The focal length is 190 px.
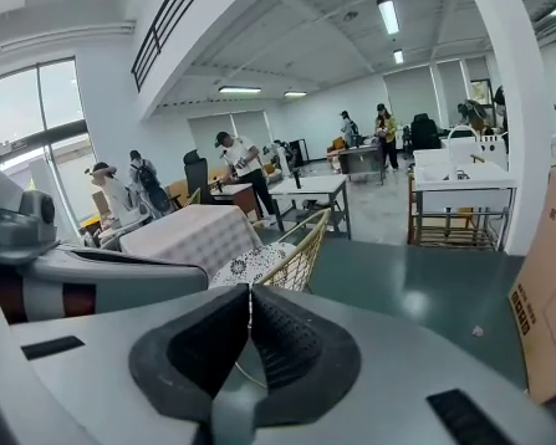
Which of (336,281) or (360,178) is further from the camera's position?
(360,178)

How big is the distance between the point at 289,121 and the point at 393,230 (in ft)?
16.751

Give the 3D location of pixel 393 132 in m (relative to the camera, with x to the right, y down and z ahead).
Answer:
(2.577, -1.849, 3.512)

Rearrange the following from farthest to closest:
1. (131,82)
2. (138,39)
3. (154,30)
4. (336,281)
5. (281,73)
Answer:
(281,73) → (131,82) → (138,39) → (154,30) → (336,281)

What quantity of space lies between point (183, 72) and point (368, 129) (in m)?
5.418

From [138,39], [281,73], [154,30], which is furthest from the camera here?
[281,73]

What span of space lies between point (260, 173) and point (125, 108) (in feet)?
11.354

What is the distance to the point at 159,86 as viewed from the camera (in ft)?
7.063

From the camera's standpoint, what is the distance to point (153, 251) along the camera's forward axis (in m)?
0.717

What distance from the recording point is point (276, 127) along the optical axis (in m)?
5.661

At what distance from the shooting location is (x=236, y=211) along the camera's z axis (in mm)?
1050

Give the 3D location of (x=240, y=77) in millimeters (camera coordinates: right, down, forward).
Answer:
(-690, -2931, 3050)

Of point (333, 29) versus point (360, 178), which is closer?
point (333, 29)

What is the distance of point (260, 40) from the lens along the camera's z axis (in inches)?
82.33

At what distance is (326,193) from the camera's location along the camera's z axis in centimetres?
156.1

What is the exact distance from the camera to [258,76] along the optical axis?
11.061ft

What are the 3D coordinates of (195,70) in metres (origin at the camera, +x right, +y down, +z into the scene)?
(-1.325, -2.538, 2.300)

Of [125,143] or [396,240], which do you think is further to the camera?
[125,143]

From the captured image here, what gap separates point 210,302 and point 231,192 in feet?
8.121

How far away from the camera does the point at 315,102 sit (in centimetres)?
543.1

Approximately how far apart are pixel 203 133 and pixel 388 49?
527.6cm

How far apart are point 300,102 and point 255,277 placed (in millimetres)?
6425

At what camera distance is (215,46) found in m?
1.927
